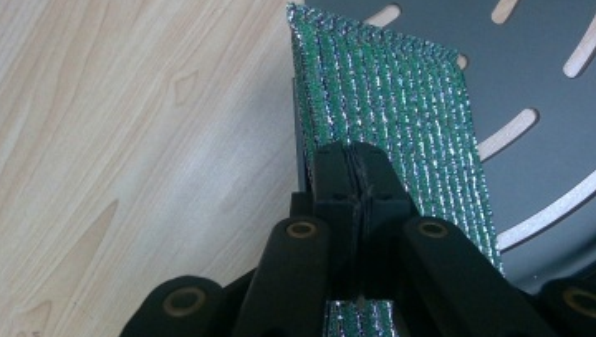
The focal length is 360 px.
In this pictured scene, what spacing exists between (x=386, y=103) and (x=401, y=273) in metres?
0.078

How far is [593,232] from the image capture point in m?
0.152

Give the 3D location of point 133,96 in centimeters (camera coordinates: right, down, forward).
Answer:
(-9.2, -4.0, 20.3)

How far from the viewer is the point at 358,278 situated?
0.085m

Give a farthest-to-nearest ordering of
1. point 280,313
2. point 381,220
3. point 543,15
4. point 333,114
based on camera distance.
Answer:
point 543,15, point 333,114, point 381,220, point 280,313

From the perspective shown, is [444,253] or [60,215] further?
[60,215]

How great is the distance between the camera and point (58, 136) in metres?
0.213

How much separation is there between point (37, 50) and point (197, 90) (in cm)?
10.7

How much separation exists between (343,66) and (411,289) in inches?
3.37

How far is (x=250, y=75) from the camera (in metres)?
0.189

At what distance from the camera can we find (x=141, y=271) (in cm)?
20.0

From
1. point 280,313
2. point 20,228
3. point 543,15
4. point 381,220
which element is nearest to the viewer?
point 280,313

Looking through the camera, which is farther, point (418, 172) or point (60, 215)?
point (60, 215)

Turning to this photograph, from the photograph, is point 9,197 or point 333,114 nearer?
point 333,114

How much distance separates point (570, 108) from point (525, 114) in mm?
19

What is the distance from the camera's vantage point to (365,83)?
13.4cm

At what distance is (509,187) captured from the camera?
160 millimetres

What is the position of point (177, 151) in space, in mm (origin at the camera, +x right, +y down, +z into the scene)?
(-65, -9, 197)

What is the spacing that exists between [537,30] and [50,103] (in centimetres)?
26.2

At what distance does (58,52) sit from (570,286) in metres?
0.258

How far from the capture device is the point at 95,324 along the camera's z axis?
20.6cm

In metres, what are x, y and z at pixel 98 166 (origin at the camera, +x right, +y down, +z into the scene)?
(-0.112, -0.002, 0.207)

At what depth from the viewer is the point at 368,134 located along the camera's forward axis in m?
0.128
